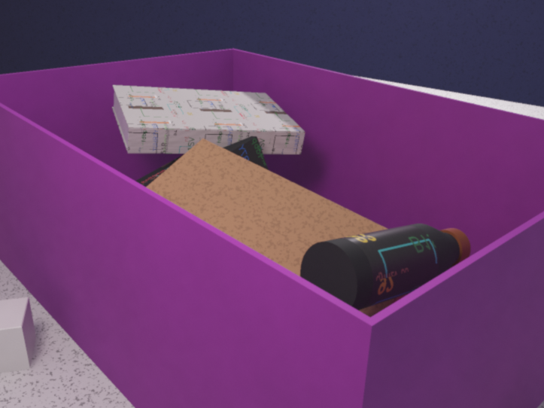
Between the bottle at pixel [383, 263] and the book at pixel [200, 119], how far is it? Report lengths in cm. -> ~38.8 centimetres.
The surface at [20, 109]: how much farther than the surface at [202, 245]? Report lengths in cm. -> ~36.7 centimetres.
The bottle at pixel [383, 263] or the book at pixel [200, 119]: which one is nearer the camera? -> The bottle.
Estimate the distance that separates the surface at [202, 245] and the surface at [104, 173]. Report lengths in cm. -> ~12.1 centimetres.
what is the distance from camera to the surface at [440, 91] minus the distance to the surface at [104, 173]
Report lengths in cm. -> ~122.9 centimetres.
